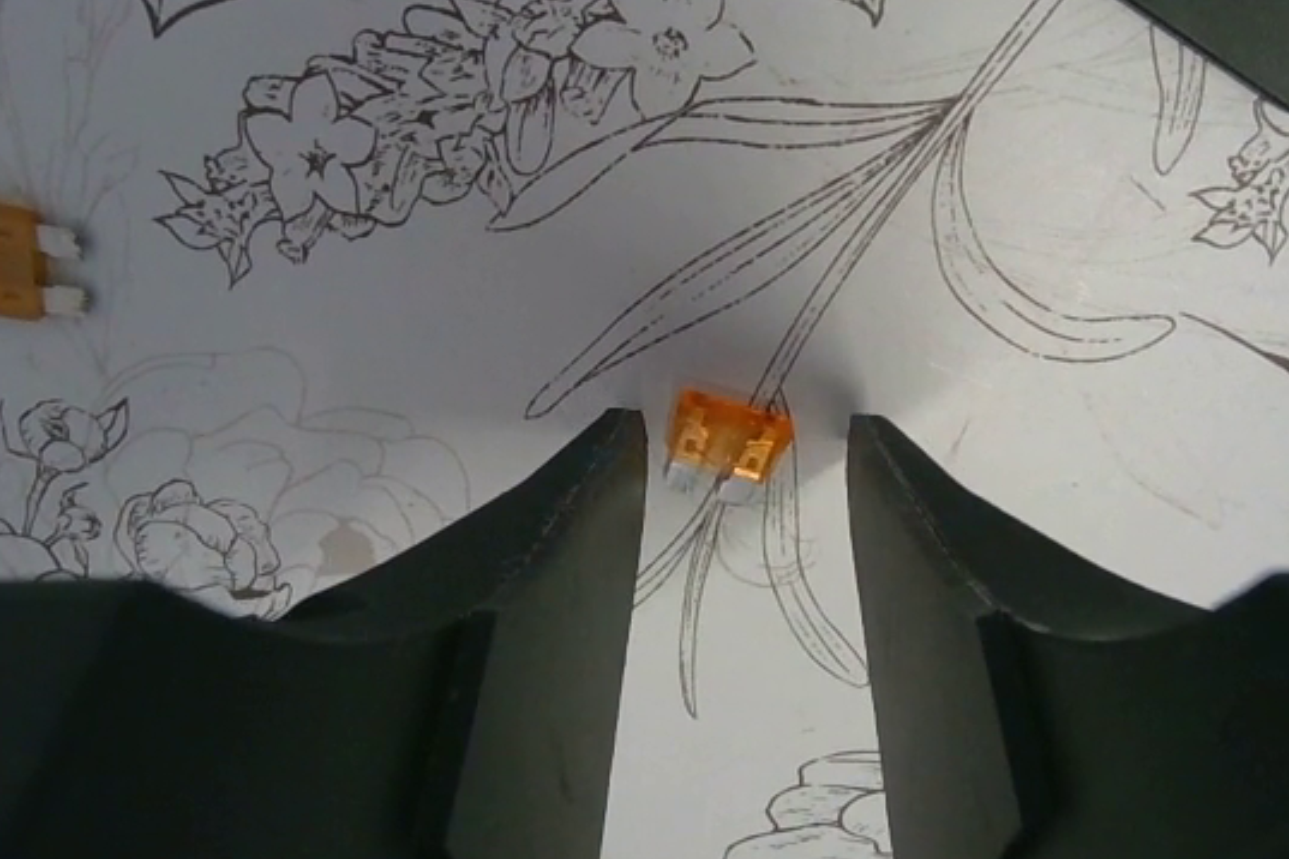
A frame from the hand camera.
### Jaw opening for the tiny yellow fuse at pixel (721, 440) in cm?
For the tiny yellow fuse at pixel (721, 440), the width is 1.9 cm.

